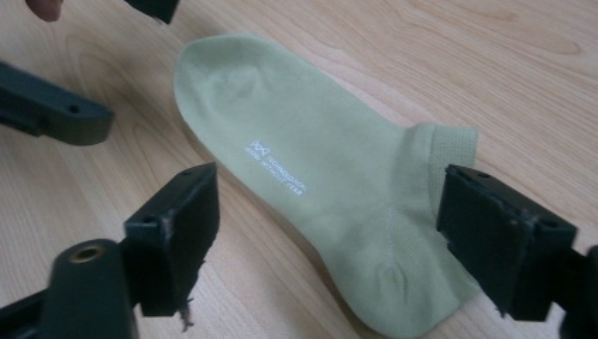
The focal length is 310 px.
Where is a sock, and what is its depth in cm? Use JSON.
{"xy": [346, 170], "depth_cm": 16.5}
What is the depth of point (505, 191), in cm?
7.8
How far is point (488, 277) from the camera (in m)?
0.077
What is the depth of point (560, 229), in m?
0.063
